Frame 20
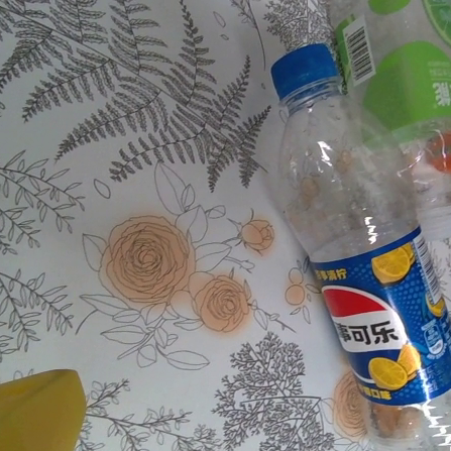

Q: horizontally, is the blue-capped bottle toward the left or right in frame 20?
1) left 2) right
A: 2)
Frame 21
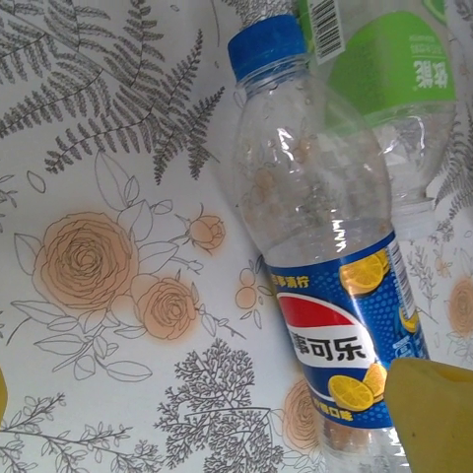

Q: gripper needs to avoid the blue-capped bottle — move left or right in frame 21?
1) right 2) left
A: 2)
